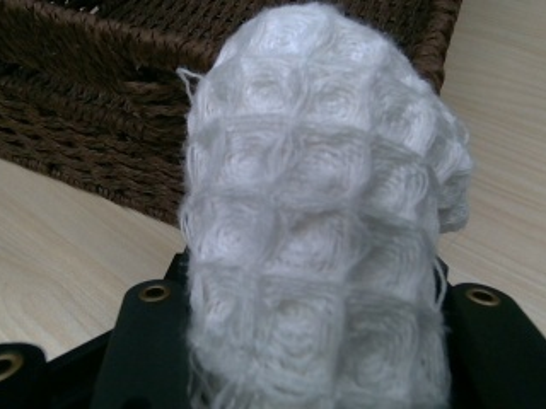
- Please report the distance between the lens and the surface at 354,99.
[1] 232 millimeters
[2] 66 millimeters
[3] 124 millimeters
[4] 436 millimeters
- [2] 66 millimeters
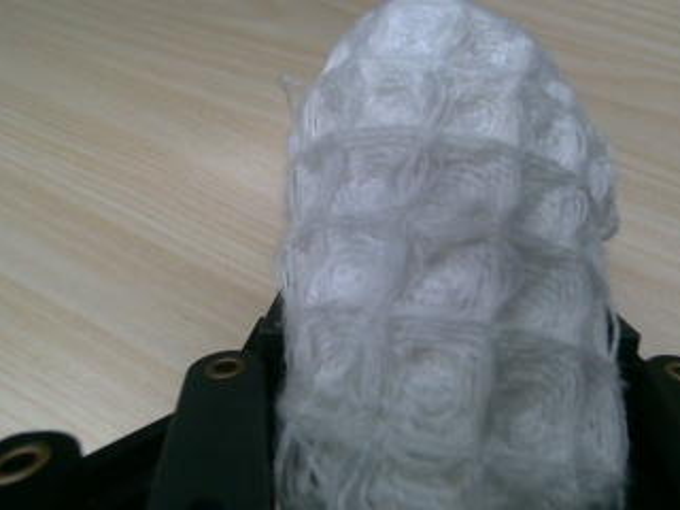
- Please report the distance between the lens and the surface at 35,143.
[1] 92 millimeters
[2] 163 millimeters
- [2] 163 millimeters
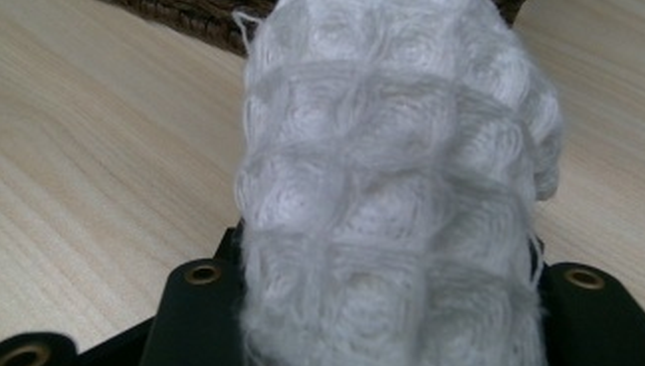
- Please report the distance between the lens and the surface at 379,4.
[1] 39 millimeters
[2] 216 millimeters
[3] 122 millimeters
[4] 69 millimeters
- [4] 69 millimeters
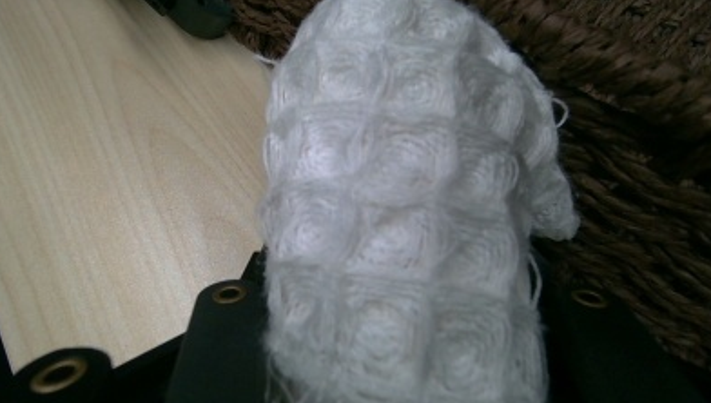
- Please report the distance between the lens and the surface at 637,373.
[1] 112 millimeters
[2] 220 millimeters
[3] 29 millimeters
[4] 57 millimeters
- [4] 57 millimeters
